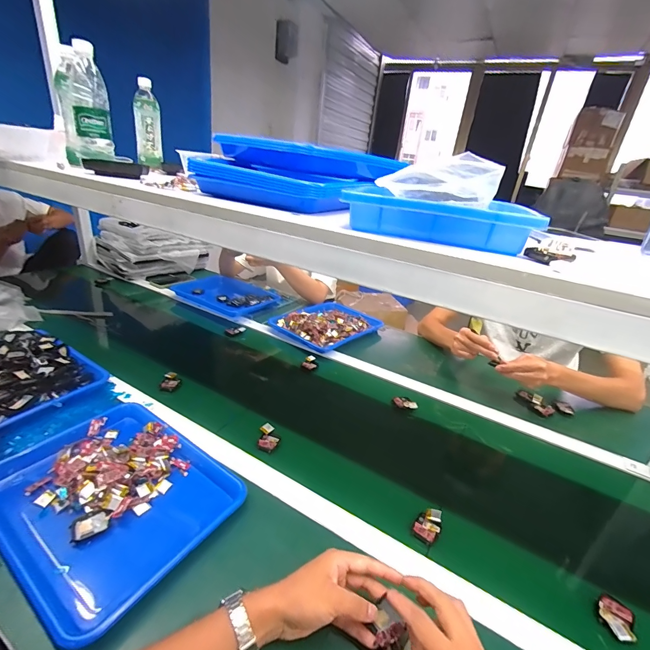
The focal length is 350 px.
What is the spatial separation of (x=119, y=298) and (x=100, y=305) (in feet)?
0.417

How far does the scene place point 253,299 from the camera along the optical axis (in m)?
1.215

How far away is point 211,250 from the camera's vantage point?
4.789ft

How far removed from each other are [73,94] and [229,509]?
0.781m

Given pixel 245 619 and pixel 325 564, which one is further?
pixel 325 564

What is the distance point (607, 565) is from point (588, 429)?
284 mm

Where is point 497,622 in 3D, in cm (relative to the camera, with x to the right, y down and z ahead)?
(21.6, 37.1, 43.5)

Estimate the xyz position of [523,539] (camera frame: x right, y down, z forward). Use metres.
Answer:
(0.544, 0.586, 0.952)

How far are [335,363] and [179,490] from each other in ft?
1.564

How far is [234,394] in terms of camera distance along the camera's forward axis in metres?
2.178

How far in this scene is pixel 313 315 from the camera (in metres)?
1.129

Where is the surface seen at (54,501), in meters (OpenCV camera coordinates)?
(-0.381, 0.249, 0.490)

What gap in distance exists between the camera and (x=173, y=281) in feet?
4.353

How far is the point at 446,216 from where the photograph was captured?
37.6 cm

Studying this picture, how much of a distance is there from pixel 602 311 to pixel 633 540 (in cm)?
70.9

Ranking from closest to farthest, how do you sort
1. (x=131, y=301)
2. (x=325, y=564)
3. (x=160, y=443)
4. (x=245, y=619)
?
(x=245, y=619)
(x=325, y=564)
(x=160, y=443)
(x=131, y=301)

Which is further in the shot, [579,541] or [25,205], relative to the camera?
[25,205]

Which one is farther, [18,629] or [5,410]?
[5,410]

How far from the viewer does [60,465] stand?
1.703ft

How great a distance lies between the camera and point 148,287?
1.260 m

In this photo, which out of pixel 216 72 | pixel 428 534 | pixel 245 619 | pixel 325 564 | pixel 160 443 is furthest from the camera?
pixel 216 72

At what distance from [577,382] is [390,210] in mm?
718

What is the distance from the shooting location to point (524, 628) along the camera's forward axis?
435mm
